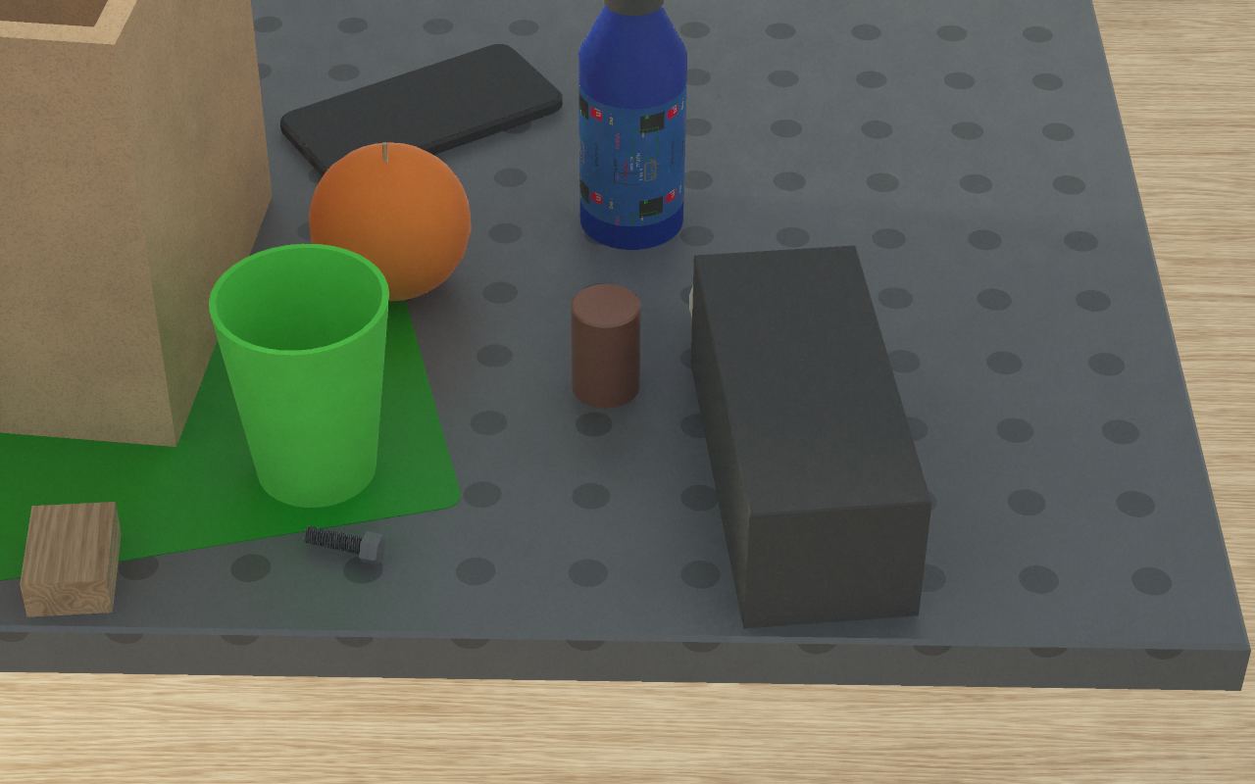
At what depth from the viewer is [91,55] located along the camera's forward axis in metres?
1.00

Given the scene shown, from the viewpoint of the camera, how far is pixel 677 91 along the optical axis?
3.959 feet

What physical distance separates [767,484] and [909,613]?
0.303ft

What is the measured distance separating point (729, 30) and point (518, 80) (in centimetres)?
13.7

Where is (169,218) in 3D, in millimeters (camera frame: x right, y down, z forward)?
(-205, -78, 1095)

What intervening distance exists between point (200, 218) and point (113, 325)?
0.08 meters

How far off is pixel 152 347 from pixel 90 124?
4.73 inches

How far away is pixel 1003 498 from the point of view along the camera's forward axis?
3.659 ft

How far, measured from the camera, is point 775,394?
3.494ft

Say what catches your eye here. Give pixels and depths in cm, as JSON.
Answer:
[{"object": "cylinder", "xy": [605, 345], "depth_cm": 113.5}, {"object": "box", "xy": [807, 439], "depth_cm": 104.3}]

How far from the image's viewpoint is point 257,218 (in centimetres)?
126.0

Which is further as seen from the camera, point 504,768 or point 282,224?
point 504,768

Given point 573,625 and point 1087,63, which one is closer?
point 573,625

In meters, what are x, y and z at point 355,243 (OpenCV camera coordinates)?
(-0.131, -0.071, 1.175)

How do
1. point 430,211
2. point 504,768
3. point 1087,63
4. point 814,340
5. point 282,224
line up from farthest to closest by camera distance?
point 504,768 > point 1087,63 > point 282,224 > point 430,211 > point 814,340

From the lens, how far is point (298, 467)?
42.80 inches

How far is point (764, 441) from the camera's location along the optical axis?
1.04 metres

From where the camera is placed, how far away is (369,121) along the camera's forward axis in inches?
52.31
